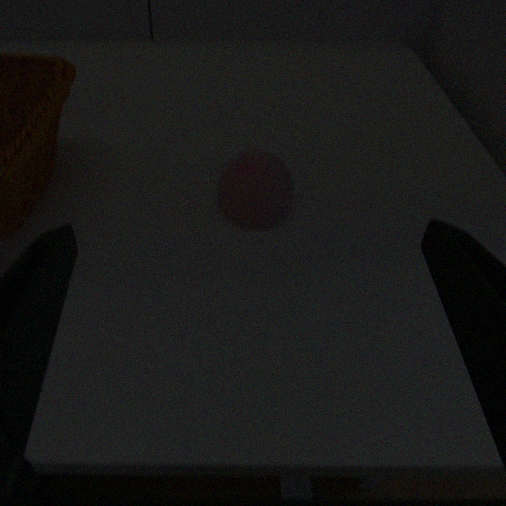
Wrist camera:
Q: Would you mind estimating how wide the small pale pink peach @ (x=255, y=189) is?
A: 6.2 cm
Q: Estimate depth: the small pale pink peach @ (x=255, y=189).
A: 35.7 cm
